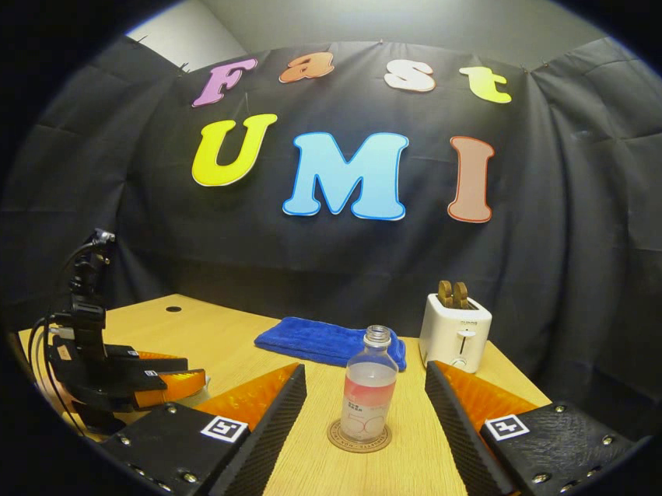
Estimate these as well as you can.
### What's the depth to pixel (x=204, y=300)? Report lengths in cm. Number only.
76.4

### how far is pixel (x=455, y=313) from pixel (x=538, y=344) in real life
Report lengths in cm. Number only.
42.7

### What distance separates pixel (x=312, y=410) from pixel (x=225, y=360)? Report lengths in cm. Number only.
22.4

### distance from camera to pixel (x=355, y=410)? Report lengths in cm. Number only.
22.8

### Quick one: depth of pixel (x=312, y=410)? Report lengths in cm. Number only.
30.9

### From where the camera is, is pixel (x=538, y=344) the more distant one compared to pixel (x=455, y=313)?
yep

